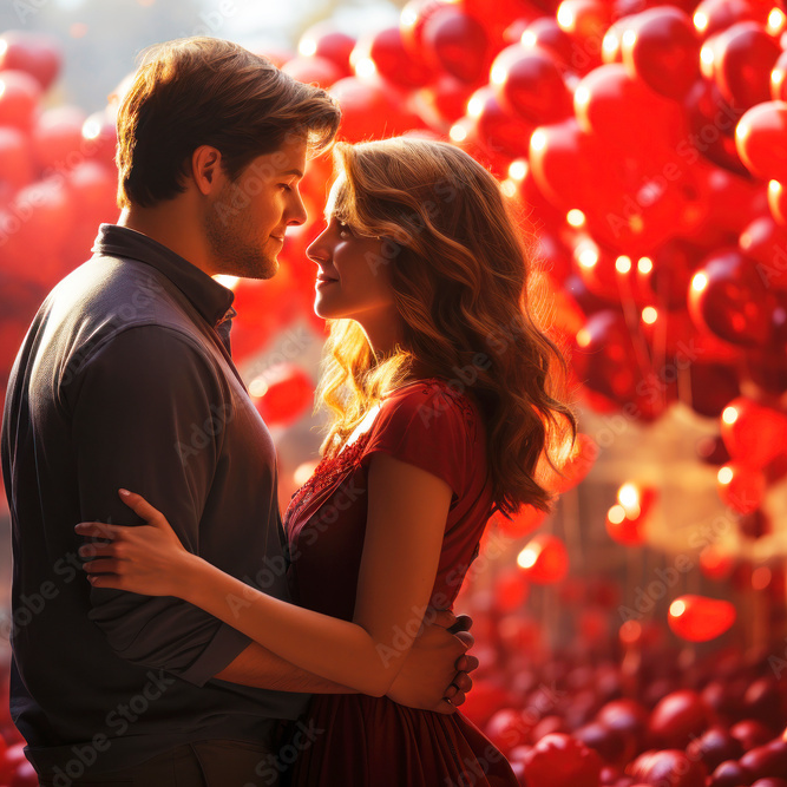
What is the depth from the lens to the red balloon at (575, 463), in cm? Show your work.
Opposite edges: (589, 436), (557, 494)
Physical span parallel to the image plane ≈ 15.2 cm
Span in pixels = √((589 − 557)² + (494 − 436)²) = 66 px
Focal length ≈ 920 px
Distance from the camera = focal length × physical span ÷ span in pixels = 920 × 15.2 ÷ 66 = 211.9 cm
